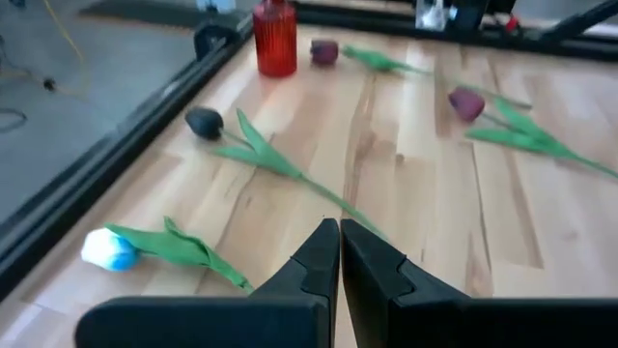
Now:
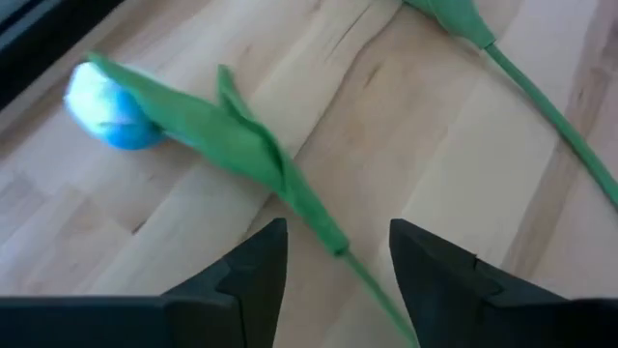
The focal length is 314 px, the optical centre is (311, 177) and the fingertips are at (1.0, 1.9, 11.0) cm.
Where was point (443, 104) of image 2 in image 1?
[285, 208]
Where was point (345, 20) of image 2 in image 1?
[229, 180]
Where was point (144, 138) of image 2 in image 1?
[131, 261]
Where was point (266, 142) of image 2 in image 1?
[196, 243]
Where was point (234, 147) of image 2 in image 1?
[179, 249]
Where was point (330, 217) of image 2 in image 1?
[234, 269]
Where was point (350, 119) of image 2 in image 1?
[240, 227]
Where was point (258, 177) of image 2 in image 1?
[194, 260]
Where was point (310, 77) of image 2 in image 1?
[216, 211]
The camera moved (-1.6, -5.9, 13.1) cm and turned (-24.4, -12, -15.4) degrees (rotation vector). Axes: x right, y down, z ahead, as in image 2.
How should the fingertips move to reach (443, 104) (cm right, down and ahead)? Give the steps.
Match in image 1: (285, 208)
Lens distortion: small
With the camera's turn undone = (285, 208) rotated by (24.4, 12, 15.4) degrees = (363, 72)
Shift in x = 363 - 443 = -80 px
Pixels from centre = 363 - 311 = 52 px
Depth = (focal length · move right - pixels from centre · move ahead) / shift = (314 · (-1.6) - 52 · 13.1) / (-80) = (-502.4 - 681.2) / (-80) = -1183.6 / (-80) = 14.8 cm
Right of the camera = (x - centre x) · depth / focal length = (443 - 311) · 14.8 / 314 = 6.2 cm
Down from the camera = (y - centre y) · depth / focal length = (104 - 177) · 14.8 / 314 = -3.4 cm
Offset = (right, down, depth) - fingertips = (6.2, -3.4, 14.8) - (1.0, 1.9, 11.0) = (5.2, -5.3, 3.8) cm
Between the fingers? no
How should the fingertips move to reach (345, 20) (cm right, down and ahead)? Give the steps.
Match in image 1: (229, 180)
Lens distortion: small
With the camera's turn undone = (229, 180) rotated by (24.4, 12, 15.4) degrees = (313, 26)
Shift in x = 313 - 345 = -32 px
Pixels from centre = 313 - 311 = 2 px
Depth = (focal length · move right - pixels from centre · move ahead) / shift = (314 · (-1.6) - 2 · 13.1) / (-32) = (-502.4 - 26.2) / (-32) = -528.6 / (-32) = 16.5 cm
Right of the camera = (x - centre x) · depth / focal length = (345 - 311) · 16.5 / 314 = 1.8 cm
Down from the camera = (y - centre y) · depth / focal length = (20 - 177) · 16.5 / 314 = -8.2 cm
Offset = (right, down, depth) - fingertips = (1.8, -8.2, 16.5) - (1.0, 1.9, 11.0) = (0.8, -10.1, 5.5) cm
Between the fingers? no
